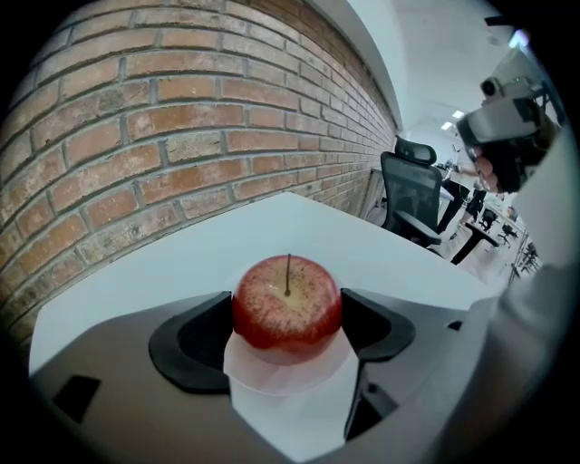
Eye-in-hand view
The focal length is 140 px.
### How distant is the surface at (x=231, y=265) from the apple at (x=287, y=307)?
The segment joining the apple at (x=287, y=307) and the surface at (x=231, y=265) has a length of 5.6 inches.

### Does the surface at (x=343, y=220) or the surface at (x=281, y=311) sit farther from the camera?
Comparing how far the surface at (x=343, y=220) and the surface at (x=281, y=311) are from the camera, the farther is the surface at (x=343, y=220).

### Work out how far the surface at (x=359, y=347) is from the camera's viewpoint.
Relative to the camera, the surface at (x=359, y=347) sits at a depth of 3.0 inches.

### Depth-wise, the apple at (x=287, y=307) or the surface at (x=178, y=287): which comes first?
Between the apple at (x=287, y=307) and the surface at (x=178, y=287), the lens is nearest to the apple at (x=287, y=307).

### Give me the direct distance from the surface at (x=359, y=347) to the surface at (x=178, y=287).
The direct distance between the surface at (x=359, y=347) and the surface at (x=178, y=287) works out to 8.5 inches.

### Tell me the distance between the camera and the surface at (x=223, y=191).
The surface at (x=223, y=191) has a depth from the camera of 11.3 inches.

### Estimate how far from the lens the surface at (x=269, y=131) is.
The surface at (x=269, y=131) sits 11.8 inches from the camera.

